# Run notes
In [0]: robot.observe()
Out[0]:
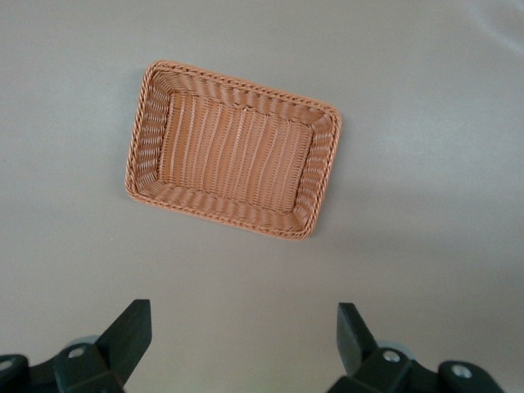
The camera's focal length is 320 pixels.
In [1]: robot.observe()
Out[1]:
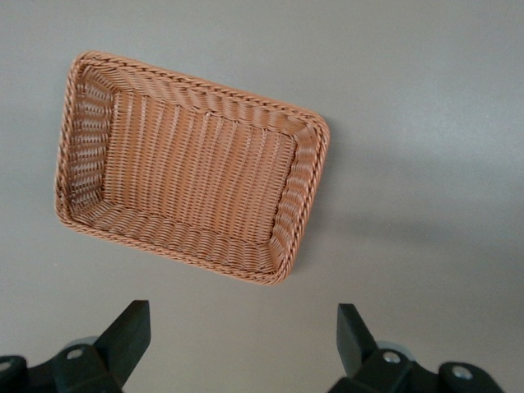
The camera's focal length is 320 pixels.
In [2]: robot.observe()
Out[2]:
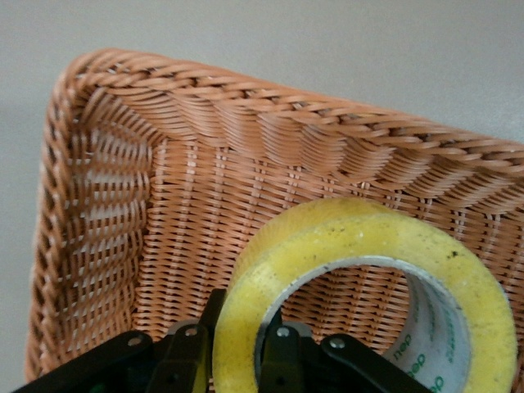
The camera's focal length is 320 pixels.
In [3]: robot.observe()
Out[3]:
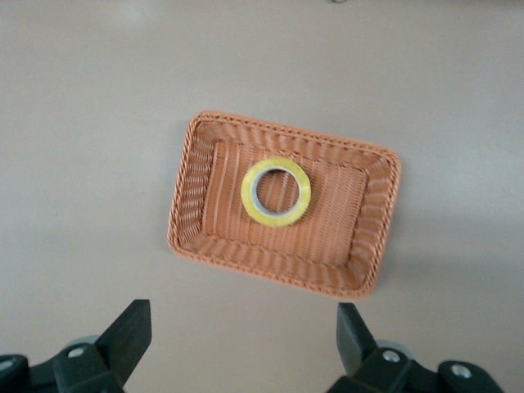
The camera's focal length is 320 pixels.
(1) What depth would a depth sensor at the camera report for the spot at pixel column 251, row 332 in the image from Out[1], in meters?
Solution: 0.537
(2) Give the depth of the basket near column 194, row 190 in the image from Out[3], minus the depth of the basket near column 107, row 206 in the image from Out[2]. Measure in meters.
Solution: 0.357
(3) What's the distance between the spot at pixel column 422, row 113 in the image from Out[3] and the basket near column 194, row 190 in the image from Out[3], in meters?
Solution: 0.411
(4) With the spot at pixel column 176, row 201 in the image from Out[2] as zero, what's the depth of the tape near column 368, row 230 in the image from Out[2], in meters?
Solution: -0.105
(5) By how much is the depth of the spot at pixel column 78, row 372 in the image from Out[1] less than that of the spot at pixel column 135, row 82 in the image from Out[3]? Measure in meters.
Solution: 0.491
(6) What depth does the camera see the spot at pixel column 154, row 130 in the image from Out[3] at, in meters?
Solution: 0.587
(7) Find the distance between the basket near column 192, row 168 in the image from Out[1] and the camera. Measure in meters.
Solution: 0.482
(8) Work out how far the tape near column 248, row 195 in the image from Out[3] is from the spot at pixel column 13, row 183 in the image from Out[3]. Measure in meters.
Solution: 0.477
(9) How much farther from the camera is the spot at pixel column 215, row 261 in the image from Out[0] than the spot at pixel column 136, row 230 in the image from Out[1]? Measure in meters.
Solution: 0.172
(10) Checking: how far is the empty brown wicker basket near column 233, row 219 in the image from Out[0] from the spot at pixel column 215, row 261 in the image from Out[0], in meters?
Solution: 0.123
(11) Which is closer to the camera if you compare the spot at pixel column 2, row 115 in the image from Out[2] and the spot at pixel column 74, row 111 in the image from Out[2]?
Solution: spot at pixel column 74, row 111 in the image from Out[2]
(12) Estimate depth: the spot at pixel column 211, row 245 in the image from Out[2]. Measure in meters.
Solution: 0.224
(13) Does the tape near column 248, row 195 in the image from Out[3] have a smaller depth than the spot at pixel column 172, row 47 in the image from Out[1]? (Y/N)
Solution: N
